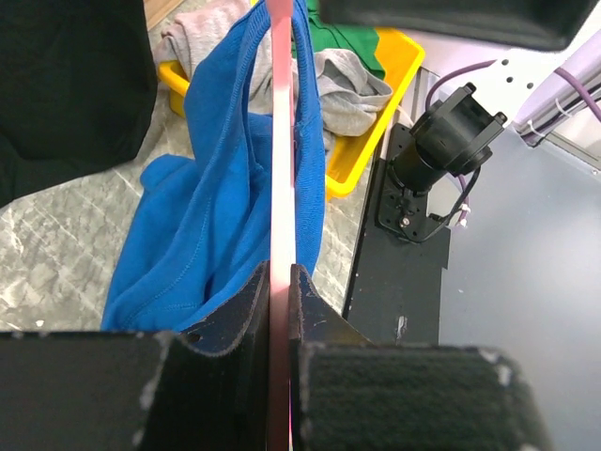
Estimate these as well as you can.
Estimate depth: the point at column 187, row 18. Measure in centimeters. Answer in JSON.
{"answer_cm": 39.5}
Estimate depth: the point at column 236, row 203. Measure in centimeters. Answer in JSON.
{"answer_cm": 27.1}
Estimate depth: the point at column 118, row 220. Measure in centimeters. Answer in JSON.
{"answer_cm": 35.7}
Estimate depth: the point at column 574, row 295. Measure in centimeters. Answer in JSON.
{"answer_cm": 54.6}
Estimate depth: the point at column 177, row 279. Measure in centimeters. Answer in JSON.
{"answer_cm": 27.4}
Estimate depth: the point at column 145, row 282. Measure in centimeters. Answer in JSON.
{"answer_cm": 26.8}
